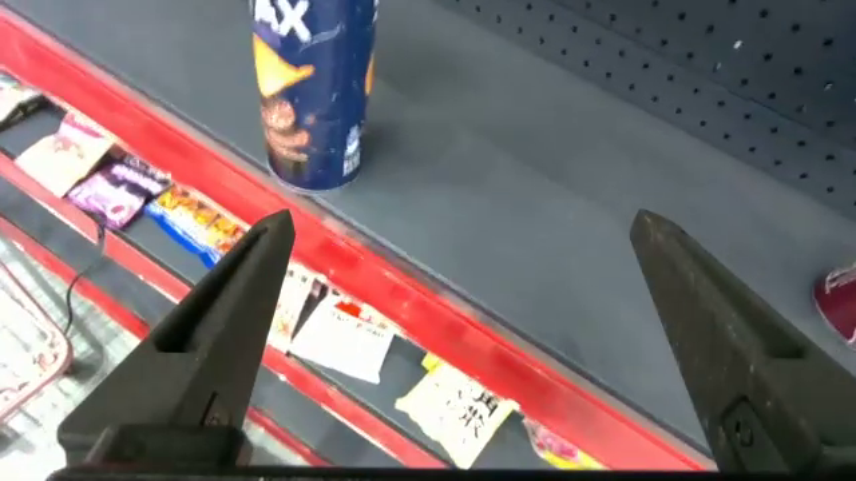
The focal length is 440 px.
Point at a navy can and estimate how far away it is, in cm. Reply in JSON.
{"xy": [313, 35], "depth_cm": 18.6}
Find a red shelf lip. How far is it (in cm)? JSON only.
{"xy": [619, 440], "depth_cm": 26.0}
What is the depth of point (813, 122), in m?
0.377
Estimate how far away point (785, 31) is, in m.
0.349
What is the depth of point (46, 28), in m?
0.335
